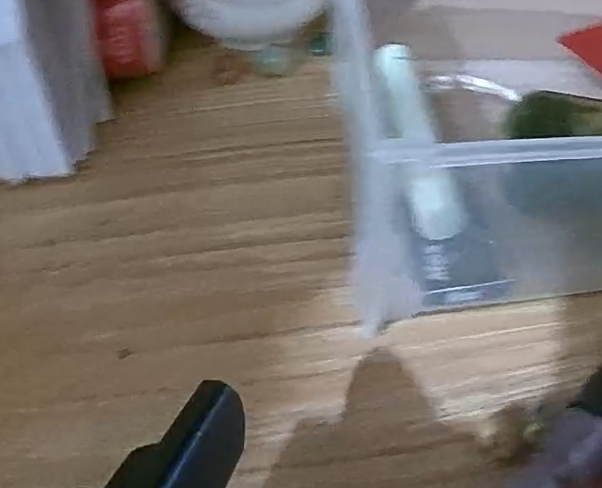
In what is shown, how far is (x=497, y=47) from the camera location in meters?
0.271

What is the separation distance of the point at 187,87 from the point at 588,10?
0.210m

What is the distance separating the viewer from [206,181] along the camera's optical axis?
0.767 ft

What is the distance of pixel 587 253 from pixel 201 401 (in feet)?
0.405

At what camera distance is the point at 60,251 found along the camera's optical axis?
8.49 inches

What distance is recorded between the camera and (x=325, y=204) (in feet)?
0.725

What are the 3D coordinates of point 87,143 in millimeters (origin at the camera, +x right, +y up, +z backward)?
(-101, 45, -250)

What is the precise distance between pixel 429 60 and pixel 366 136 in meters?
0.175

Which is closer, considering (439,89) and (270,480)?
(270,480)

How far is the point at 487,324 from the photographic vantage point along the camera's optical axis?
0.591 ft

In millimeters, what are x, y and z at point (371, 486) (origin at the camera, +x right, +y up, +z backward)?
(17, -68, -150)

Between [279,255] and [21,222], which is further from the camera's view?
[21,222]

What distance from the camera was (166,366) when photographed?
7.11 inches

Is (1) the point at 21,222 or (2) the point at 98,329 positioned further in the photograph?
(1) the point at 21,222

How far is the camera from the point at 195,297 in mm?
197

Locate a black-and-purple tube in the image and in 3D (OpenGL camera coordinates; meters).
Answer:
(567,469), at (0.065, -0.059, -0.125)

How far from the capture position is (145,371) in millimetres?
180

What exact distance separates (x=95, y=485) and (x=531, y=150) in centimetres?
15.5
